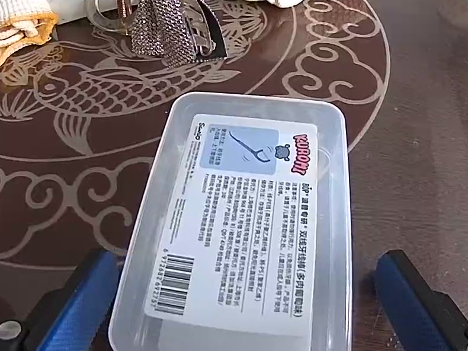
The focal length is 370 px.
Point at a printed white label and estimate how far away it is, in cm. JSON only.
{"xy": [235, 261], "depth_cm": 8.9}
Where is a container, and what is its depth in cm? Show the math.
Position in the image: (238, 164)
Endpoints: (133, 231), (350, 249)
Span in pixels = √((350 - 133)² + (249 - 231)²) = 218 px
Real span ≈ 5.8 cm
Distance from the camera = focal length · real span / span in pixels = 370 · 5.8 / 218 = 9.8 cm
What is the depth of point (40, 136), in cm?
15.5
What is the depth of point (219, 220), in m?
0.095
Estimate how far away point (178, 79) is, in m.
0.176
